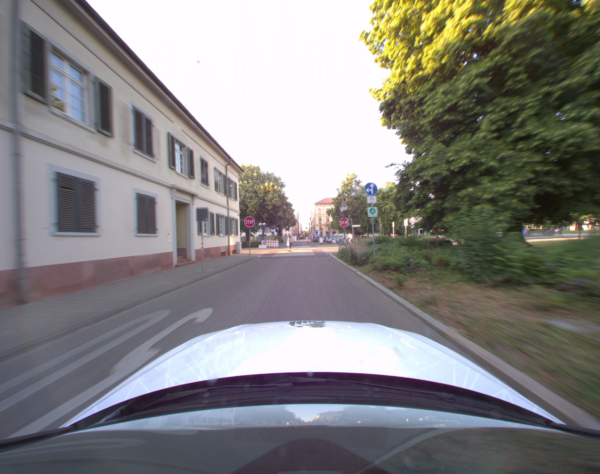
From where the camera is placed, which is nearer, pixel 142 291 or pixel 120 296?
pixel 120 296

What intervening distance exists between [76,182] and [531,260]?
12.4 metres

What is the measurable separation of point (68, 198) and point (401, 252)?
36.3 feet

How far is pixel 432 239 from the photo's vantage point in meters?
12.0

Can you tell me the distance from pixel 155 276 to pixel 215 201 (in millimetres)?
8522

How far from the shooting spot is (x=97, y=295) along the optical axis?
6134mm

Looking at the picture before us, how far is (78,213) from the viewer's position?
6.69 m

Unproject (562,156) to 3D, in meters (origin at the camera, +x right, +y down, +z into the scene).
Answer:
(8.58, -2.60, 7.46)

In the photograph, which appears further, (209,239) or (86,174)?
(209,239)

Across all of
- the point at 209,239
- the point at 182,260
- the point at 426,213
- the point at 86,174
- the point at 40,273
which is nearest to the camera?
the point at 40,273

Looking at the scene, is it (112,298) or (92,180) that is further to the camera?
(92,180)

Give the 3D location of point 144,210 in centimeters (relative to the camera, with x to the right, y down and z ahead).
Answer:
(-672, -106, 943)

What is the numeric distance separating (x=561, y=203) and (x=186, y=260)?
17659 millimetres

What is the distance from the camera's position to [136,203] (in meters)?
8.95

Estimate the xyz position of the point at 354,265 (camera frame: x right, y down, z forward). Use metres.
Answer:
(2.46, 1.44, 11.06)

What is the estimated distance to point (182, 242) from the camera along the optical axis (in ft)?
43.3

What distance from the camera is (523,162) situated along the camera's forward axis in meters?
7.83

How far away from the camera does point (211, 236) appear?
52.7 feet

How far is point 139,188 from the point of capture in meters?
9.21

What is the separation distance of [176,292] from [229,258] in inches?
384

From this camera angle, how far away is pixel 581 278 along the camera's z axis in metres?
3.91

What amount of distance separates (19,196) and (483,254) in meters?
11.1

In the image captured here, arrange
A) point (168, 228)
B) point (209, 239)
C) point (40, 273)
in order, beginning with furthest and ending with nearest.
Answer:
1. point (209, 239)
2. point (168, 228)
3. point (40, 273)
